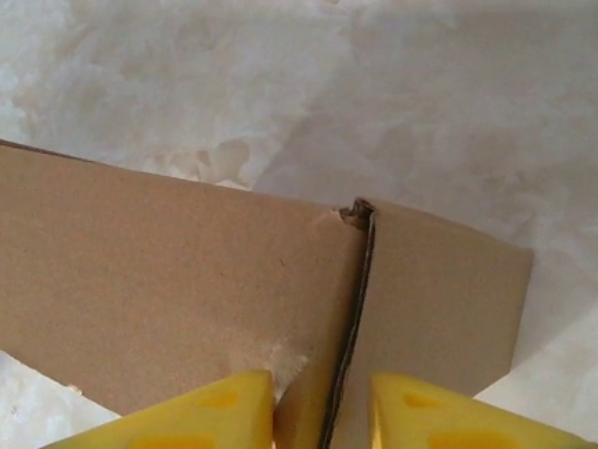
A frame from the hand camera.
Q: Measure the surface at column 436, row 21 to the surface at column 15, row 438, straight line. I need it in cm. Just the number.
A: 37.5
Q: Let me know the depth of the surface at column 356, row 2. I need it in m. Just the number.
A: 0.280
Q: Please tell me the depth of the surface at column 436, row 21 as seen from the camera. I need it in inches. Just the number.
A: 10.0
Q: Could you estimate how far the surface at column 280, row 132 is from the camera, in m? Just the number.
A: 0.295
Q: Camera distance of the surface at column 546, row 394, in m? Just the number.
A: 0.210
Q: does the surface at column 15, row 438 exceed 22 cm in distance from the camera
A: Yes.
